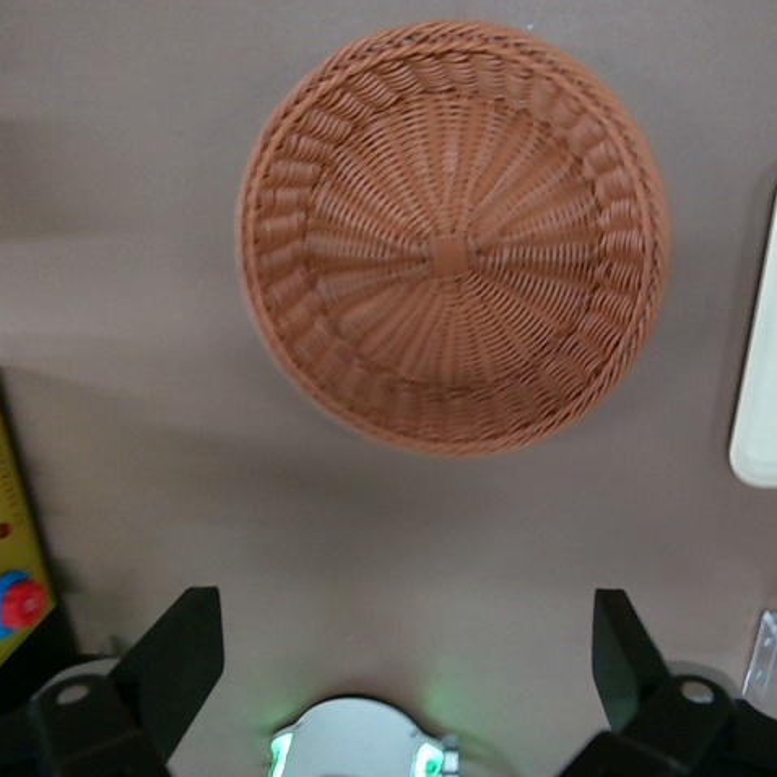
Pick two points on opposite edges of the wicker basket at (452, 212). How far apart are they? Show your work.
True size ~ 28.5 cm
Edges: (239, 238), (667, 238)
Apparent size = 667 - 239 = 428 px
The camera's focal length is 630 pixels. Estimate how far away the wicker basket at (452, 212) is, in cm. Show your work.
Depth = focal length * true size / apparent size = 630 * 28.5 / 428 = 42.0 cm
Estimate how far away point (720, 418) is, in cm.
51.9
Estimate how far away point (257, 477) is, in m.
0.570
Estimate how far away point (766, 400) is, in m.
0.509
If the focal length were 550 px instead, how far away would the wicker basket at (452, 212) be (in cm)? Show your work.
Depth = focal length * true size / apparent size = 550 * 28.5 / 428 = 36.6 cm
